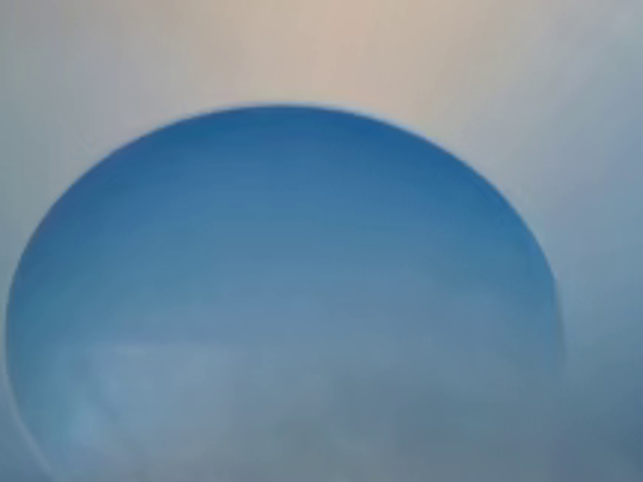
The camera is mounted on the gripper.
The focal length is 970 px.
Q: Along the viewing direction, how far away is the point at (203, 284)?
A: Approx. 7.7 cm.
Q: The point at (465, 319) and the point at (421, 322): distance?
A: Approx. 0.4 cm.
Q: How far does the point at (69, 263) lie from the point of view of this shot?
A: Approx. 7.6 cm.
